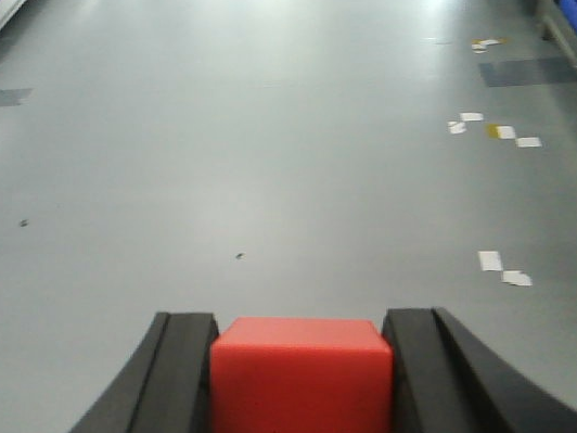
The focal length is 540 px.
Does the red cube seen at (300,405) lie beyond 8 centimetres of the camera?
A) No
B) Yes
B
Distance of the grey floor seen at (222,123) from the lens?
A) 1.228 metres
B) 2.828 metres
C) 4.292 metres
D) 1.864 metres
D
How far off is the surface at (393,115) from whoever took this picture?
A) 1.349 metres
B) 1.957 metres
B
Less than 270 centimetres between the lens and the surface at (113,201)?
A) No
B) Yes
B
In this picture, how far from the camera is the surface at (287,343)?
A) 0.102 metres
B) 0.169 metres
A
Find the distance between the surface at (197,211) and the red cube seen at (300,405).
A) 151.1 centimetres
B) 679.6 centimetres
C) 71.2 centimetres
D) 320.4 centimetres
A
